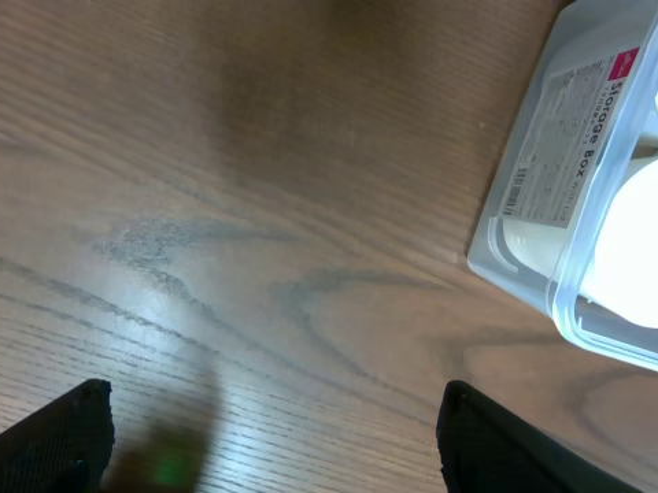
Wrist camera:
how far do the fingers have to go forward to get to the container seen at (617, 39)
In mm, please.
Close to 145 mm.
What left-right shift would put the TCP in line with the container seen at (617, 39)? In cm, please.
Best guess: 15.1 cm to the right.
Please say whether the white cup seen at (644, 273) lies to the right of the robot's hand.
Yes.
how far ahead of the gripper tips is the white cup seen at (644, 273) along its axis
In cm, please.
9.8 cm along the approach axis.
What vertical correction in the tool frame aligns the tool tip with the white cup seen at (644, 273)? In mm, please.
Move the gripper 21 mm down.
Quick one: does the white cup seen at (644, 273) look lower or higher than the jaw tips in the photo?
The white cup seen at (644, 273) is higher in the photo.
